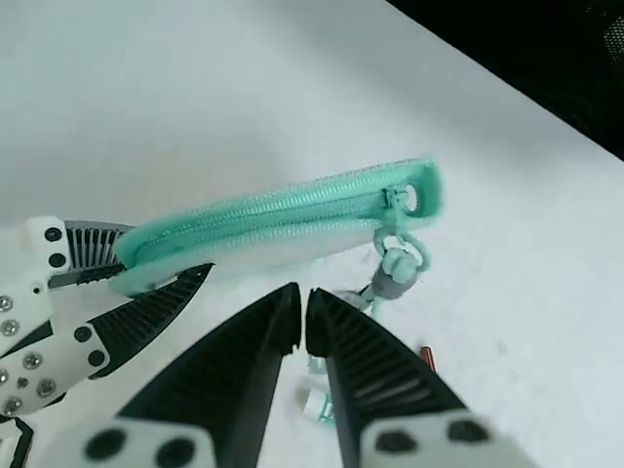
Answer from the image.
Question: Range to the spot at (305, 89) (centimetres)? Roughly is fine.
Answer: I'd estimate 43 centimetres.

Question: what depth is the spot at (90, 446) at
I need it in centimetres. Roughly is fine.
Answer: Close to 7 centimetres.

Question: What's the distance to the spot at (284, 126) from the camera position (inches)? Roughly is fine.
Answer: The depth is 16 inches.

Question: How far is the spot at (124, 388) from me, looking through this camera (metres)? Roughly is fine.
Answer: It's 0.32 metres away.

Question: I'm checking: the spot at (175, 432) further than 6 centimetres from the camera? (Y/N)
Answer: Y.

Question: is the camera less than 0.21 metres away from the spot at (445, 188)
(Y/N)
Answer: N.

